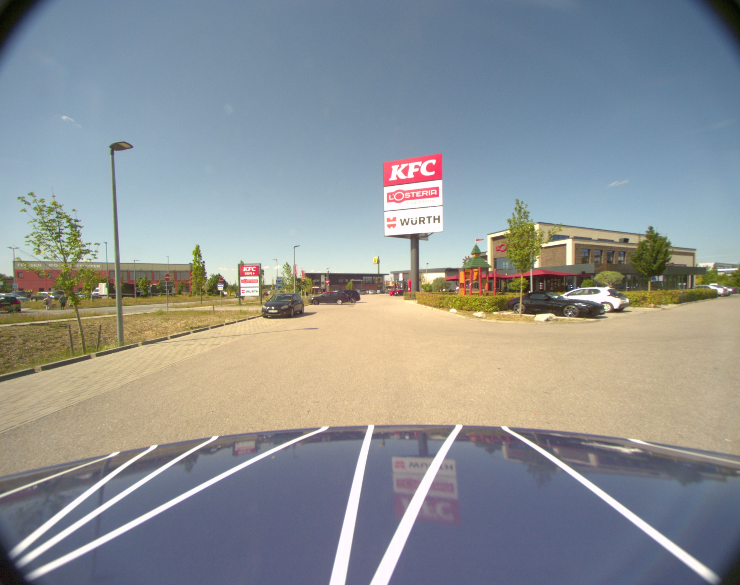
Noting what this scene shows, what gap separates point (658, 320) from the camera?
1216 cm

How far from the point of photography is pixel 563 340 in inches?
320

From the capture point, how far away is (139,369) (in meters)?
5.89

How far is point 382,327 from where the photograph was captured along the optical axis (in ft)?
37.5

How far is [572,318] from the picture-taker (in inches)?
493

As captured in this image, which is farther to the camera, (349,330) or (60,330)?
(60,330)

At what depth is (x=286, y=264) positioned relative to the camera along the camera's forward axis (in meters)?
36.1

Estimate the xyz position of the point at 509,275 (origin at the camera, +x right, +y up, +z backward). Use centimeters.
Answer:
(1507, 215, -2835)

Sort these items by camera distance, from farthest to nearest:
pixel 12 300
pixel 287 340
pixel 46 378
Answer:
pixel 12 300
pixel 287 340
pixel 46 378

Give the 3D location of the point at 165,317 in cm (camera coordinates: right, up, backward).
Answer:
(-1312, -139, -1653)

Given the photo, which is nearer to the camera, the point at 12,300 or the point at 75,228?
the point at 75,228

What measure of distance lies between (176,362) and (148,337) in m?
9.43

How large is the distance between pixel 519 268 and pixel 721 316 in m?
11.0

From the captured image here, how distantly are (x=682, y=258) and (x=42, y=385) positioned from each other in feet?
203

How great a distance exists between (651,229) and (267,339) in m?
29.8

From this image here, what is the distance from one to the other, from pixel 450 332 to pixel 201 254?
3083cm

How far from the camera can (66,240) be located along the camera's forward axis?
10.0m

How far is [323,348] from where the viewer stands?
7.66m

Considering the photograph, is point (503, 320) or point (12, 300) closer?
point (503, 320)

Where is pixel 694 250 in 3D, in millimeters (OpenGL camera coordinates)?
(49072, 6814, -39430)

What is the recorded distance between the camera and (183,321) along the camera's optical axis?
15136 mm

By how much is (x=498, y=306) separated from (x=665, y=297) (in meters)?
14.9

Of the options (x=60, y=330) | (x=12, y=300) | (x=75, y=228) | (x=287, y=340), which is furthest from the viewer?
(x=12, y=300)
